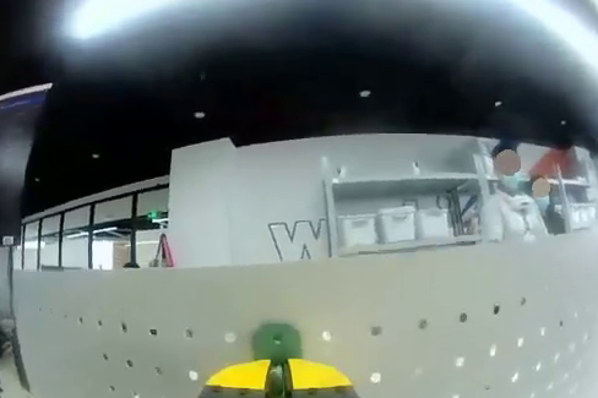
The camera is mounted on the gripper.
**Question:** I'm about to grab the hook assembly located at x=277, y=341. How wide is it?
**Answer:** I'd put it at 0.025 meters.

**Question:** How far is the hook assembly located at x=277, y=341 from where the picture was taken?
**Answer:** Around 0.121 meters.

